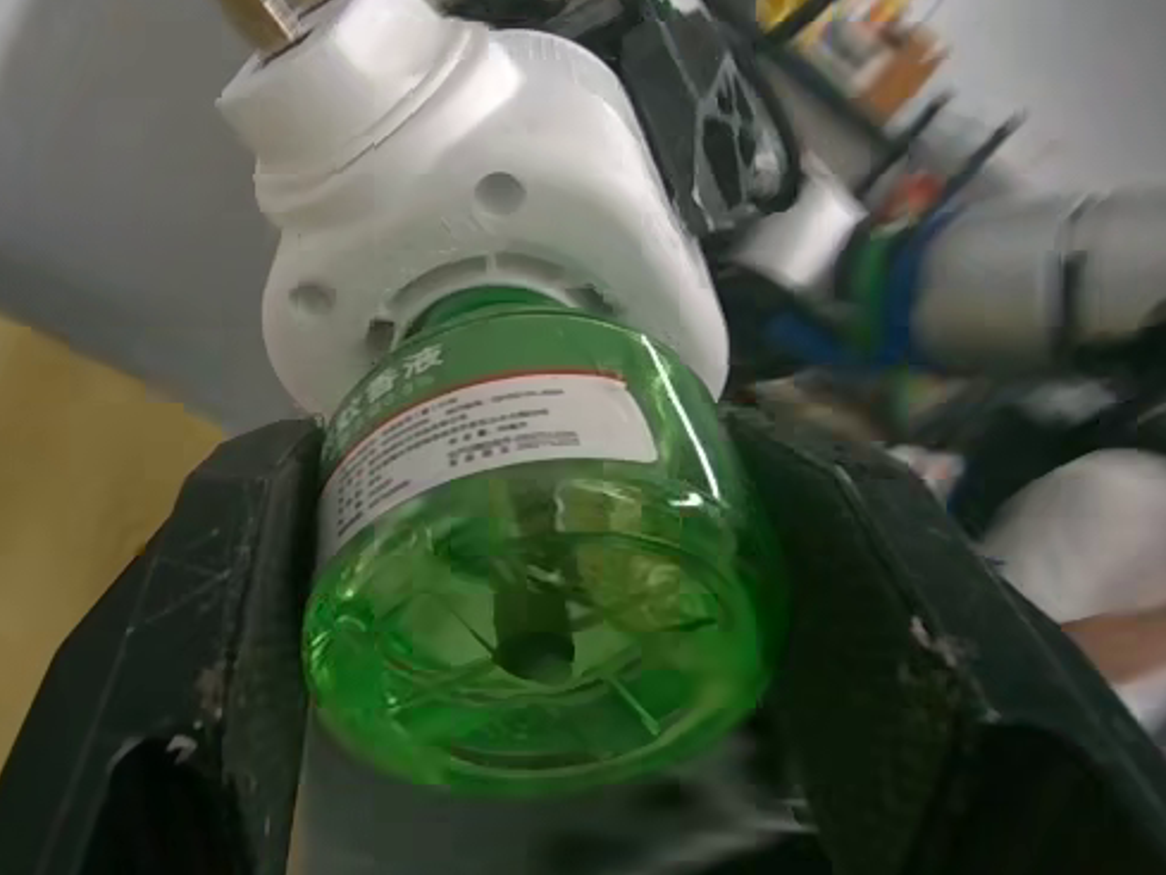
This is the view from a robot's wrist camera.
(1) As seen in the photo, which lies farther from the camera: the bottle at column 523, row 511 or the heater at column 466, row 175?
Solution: heater
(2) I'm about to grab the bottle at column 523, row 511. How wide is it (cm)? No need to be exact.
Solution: 3
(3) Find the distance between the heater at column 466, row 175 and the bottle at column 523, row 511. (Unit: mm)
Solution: 44
